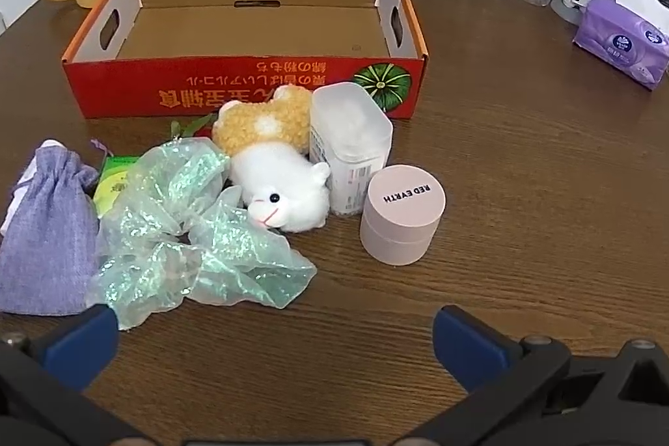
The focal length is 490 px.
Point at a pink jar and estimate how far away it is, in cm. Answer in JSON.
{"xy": [405, 202], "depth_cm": 32.2}
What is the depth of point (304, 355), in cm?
30.8
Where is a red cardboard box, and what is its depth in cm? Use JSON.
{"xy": [185, 37], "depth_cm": 54.8}
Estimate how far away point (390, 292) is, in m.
0.336
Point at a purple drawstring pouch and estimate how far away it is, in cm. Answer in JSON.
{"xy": [43, 269], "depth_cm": 32.8}
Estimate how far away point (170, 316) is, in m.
0.326
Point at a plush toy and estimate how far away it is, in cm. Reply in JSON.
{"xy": [264, 140], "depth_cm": 36.1}
